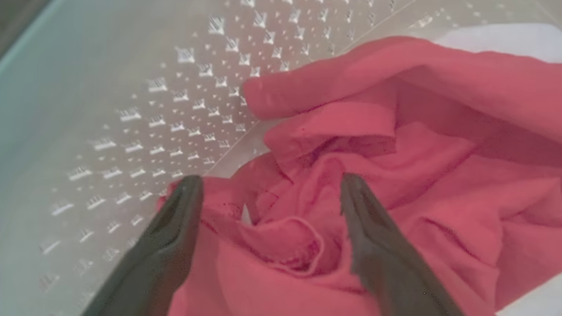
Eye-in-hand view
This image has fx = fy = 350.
Q: What is the distance between the camera and the spot at pixel (452,23)?
A. 64.4 cm
B. 33.2 cm
C. 17.1 cm
A: C
Q: Need depth of the spot at pixel (389,105) from the camera.
A. 6.3 cm
B. 12.3 cm
C. 23.7 cm
A: B
Q: Can you tell me which is farther away, the spot at pixel (530,315) or the spot at pixel (434,135)?
A. the spot at pixel (434,135)
B. the spot at pixel (530,315)
A: B
Q: Which is farther from the spot the photo was taken from, the spot at pixel (229,159) or the spot at pixel (377,132)?
A. the spot at pixel (229,159)
B. the spot at pixel (377,132)
A: A
Q: Distance of the spot at pixel (382,126) from camera < 20 cm?
A. No
B. Yes
A: B
